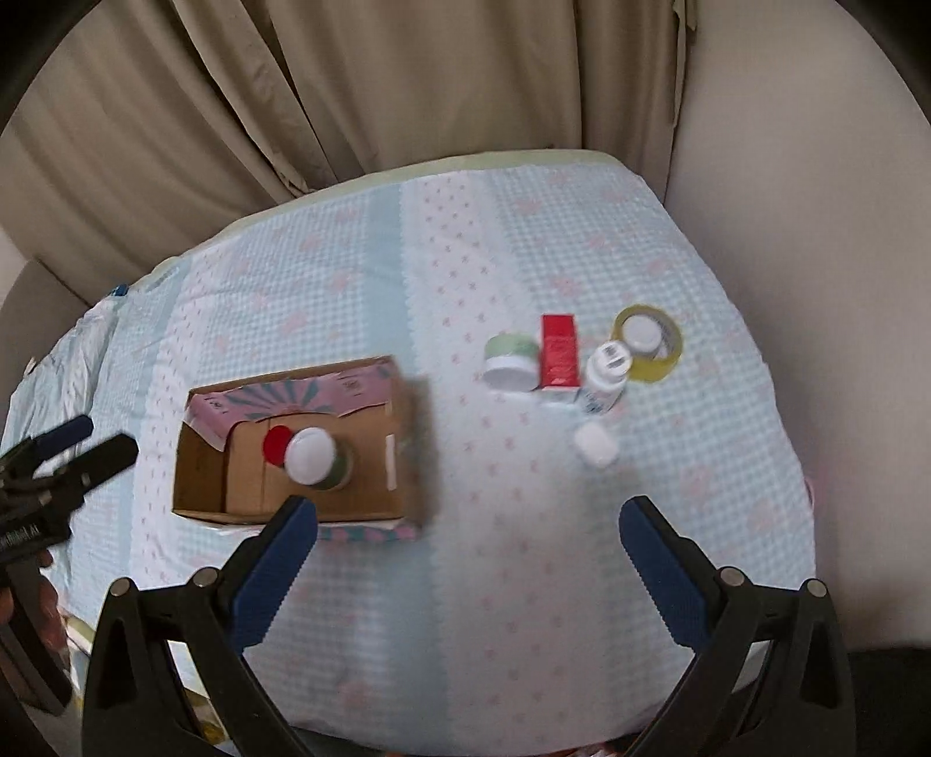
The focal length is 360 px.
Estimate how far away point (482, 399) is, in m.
0.43
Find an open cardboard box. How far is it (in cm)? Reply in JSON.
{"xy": [203, 472], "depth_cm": 38.9}
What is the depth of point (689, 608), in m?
0.06
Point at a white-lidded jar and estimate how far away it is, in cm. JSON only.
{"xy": [314, 457], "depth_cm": 36.8}
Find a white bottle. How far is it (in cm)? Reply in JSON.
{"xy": [605, 372], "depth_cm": 32.7}
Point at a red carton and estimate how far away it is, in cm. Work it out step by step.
Pixel: (560, 352)
Endpoints: (540, 358), (578, 358)
Apparent span = 578 − 540 = 38 px
Actual span ≈ 4.4 cm
Depth = focal length × actual span ÷ apparent span = 360 × 4.4 ÷ 38 = 41.7 cm
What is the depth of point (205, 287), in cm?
62.0
